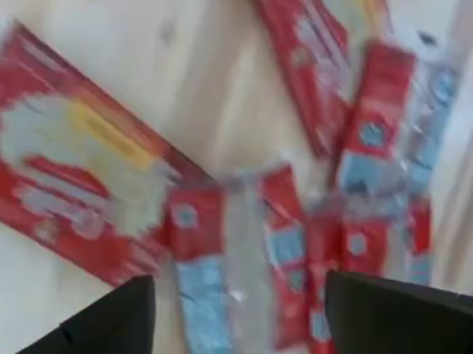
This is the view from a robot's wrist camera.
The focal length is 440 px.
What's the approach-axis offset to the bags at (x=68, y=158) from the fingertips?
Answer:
7.3 inches
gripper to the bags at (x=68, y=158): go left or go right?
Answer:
left
